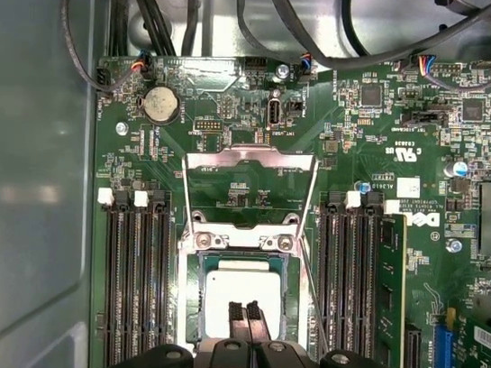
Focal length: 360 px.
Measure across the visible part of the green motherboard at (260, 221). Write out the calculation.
Actual size ≈ 22.8 cm
Endpoints: (94, 216), (479, 229)
Size in the image = sqrt((479 - 94)^2 + (229 - 216)^2) = 385 px
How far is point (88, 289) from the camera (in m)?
0.215
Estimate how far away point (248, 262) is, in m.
0.205
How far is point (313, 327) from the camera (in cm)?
20.9
